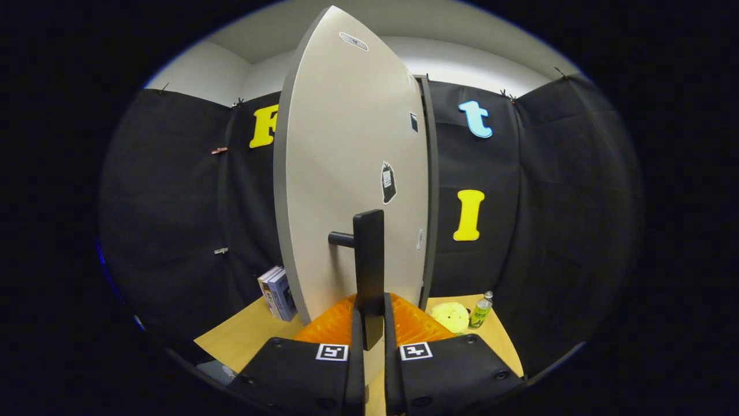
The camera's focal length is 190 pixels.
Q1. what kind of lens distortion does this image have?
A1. strong fisheye, with dark edges

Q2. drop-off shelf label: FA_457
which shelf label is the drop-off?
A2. FA_457

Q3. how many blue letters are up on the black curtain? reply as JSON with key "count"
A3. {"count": 1}

Q4. What is the direct line distance between the yellow toy at 451,316 and the bottle at 480,309? Reply in plain English.
A4. The segment joining the yellow toy at 451,316 and the bottle at 480,309 has a length of 4.4 in.

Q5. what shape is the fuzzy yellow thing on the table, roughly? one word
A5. Round

Q6. What's the distance to the yellow toy at 451,316 from the camera position? Reply in plain English.
A6. The camera sees the yellow toy at 451,316 at a depth of 21.1 in.

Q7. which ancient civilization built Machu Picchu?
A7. the Inca

Q8. Length of the straight line joining the point at 270,127 and the point at 229,236? Reply in plain English.
A8. Measured point to point, the point at 270,127 and the point at 229,236 are 29.6 in apart.

